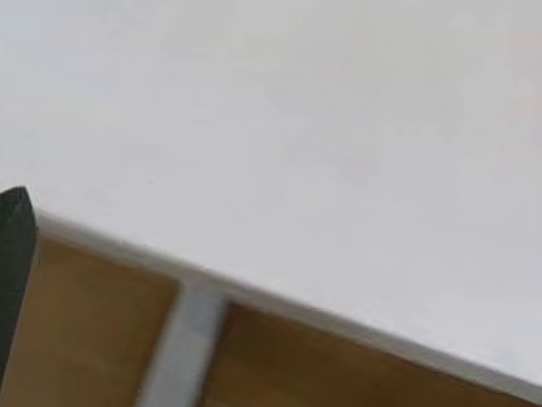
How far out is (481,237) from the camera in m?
0.39

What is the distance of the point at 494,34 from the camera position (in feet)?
1.52

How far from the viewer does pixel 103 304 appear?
3.585 ft

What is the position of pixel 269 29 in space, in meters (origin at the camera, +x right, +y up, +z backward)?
(0.000, 0.089, -0.436)

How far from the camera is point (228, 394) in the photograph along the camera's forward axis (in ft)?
3.39

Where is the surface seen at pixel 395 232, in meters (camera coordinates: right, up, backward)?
(0.058, -0.014, -0.385)

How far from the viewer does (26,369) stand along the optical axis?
3.387ft

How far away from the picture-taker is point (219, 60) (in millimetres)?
418

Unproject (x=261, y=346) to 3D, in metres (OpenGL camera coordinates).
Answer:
(-0.011, -0.185, -1.074)

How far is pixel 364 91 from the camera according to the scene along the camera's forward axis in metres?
0.42

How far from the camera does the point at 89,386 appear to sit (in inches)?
40.77

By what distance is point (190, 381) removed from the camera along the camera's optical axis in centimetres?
105.0

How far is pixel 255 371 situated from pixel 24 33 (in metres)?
0.72

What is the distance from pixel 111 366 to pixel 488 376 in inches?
29.98
